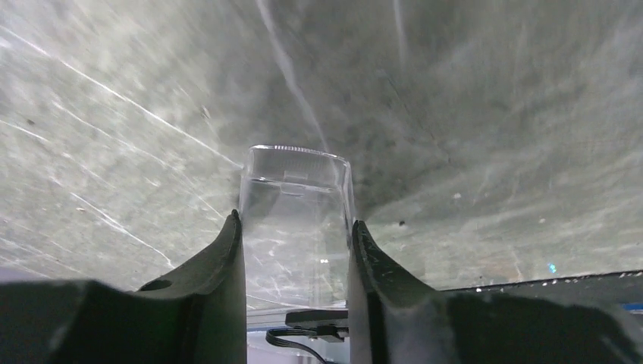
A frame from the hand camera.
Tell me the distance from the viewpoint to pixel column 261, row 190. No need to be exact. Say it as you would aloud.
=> fourteen centimetres
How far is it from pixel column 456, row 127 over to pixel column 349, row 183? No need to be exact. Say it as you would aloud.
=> five centimetres
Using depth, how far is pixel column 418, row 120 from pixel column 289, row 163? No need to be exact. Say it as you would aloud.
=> five centimetres
